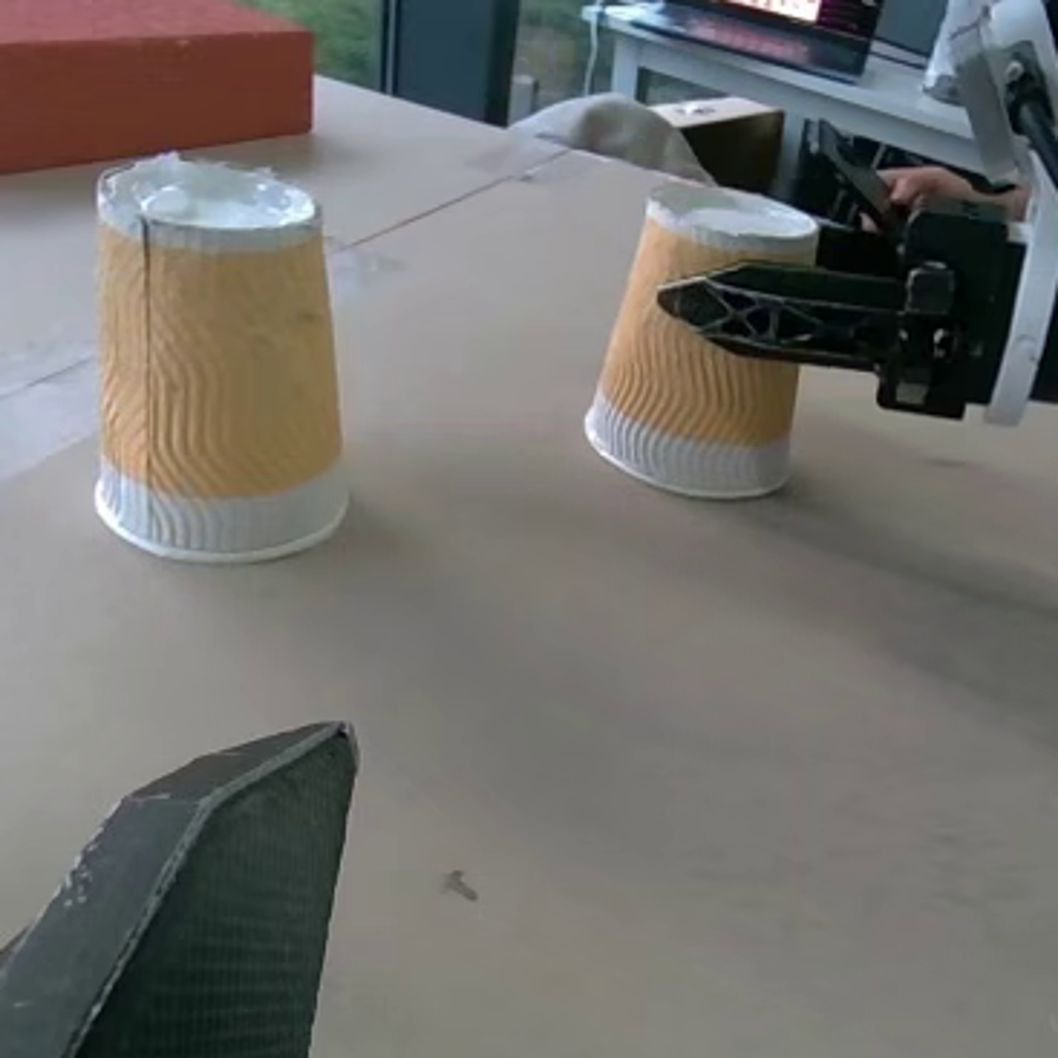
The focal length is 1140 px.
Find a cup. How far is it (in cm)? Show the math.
Pixel: (220, 367)
Opposite edges: (221, 560), (225, 168)
Apparent size = sqrt((225 - 221)^2 + (560 - 168)^2) = 392 px
Real size: about 10.0 cm
Distance = focal length * real size / apparent size = 1140 * 10.0 / 392 = 29.1 cm
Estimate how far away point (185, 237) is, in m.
0.266
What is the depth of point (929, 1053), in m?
0.218
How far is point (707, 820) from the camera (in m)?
0.258
